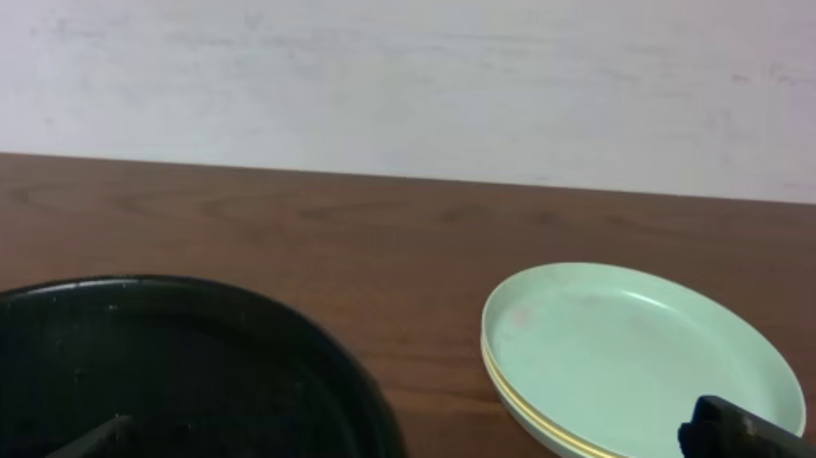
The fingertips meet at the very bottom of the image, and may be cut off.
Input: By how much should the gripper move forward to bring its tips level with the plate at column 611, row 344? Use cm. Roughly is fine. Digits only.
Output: 24
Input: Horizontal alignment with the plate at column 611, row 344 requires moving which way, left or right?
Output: right
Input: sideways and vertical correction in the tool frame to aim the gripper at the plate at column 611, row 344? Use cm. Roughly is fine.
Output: 14 to the right; 14 down
